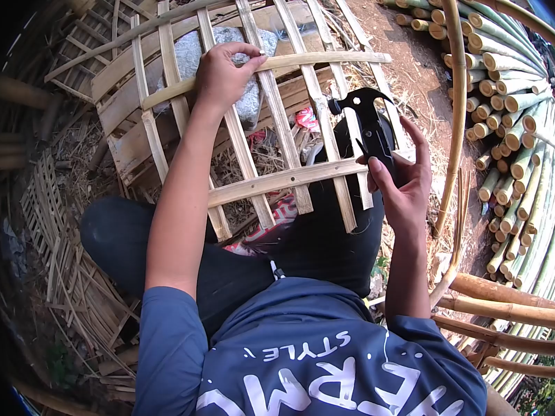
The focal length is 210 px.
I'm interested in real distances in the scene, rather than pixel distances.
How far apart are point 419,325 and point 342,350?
14.3 centimetres

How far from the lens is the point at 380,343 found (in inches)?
8.66

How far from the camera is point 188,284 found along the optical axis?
262 millimetres

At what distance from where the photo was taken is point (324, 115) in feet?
1.02

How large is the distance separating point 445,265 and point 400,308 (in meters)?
0.85

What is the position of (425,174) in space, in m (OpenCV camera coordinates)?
(0.177, -0.042, 0.210)

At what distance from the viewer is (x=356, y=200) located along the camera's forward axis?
1.103ft

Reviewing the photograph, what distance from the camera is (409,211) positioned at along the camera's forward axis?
22.0cm

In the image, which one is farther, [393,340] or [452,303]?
[452,303]

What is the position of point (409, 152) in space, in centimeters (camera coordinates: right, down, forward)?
(60.3, -26.5, 82.3)

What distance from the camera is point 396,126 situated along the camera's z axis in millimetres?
803

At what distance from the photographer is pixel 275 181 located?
0.32 meters

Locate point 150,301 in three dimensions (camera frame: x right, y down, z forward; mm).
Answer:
(-162, 115, 214)

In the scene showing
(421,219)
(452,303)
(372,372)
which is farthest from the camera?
(452,303)

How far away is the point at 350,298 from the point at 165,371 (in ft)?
1.15

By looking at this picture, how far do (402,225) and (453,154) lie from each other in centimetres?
61.8

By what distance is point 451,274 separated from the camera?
0.52 m

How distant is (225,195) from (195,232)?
3.02 inches

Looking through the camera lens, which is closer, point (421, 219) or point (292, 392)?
point (292, 392)

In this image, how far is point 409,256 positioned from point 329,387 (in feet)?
0.66

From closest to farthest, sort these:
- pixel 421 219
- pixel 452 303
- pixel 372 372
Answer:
pixel 372 372 < pixel 421 219 < pixel 452 303

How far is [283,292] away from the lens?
350mm
